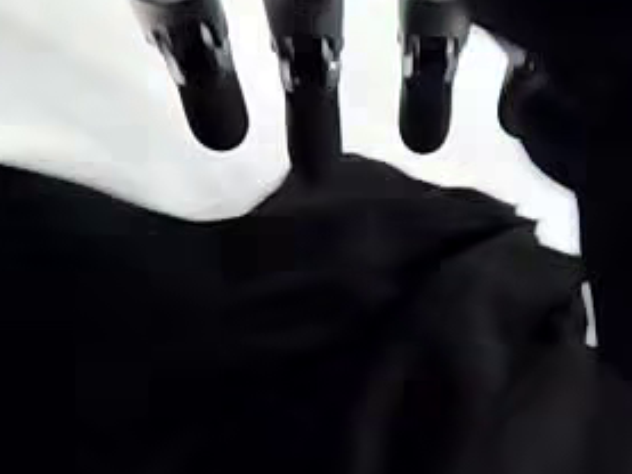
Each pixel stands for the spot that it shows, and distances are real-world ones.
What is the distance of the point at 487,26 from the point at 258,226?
0.442 feet

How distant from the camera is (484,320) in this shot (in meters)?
0.201

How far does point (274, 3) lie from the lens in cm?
12.7

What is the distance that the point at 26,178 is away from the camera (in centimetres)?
17.8

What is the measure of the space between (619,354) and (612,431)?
11 millimetres

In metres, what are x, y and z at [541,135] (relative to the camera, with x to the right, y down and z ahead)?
(0.022, -0.010, 0.065)

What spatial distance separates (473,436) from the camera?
0.585ft

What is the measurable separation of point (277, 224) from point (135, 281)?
4.4 centimetres

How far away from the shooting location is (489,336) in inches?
7.79

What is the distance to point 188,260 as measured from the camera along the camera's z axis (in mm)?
179

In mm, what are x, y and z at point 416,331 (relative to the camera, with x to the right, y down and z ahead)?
(28, 26, 190)

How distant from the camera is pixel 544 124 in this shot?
6.4 centimetres

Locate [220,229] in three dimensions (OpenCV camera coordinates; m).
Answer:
(-0.025, -0.002, 0.190)

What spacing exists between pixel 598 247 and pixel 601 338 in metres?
0.012

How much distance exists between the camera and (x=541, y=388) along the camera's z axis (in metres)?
0.193

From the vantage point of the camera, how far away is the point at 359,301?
19.1cm
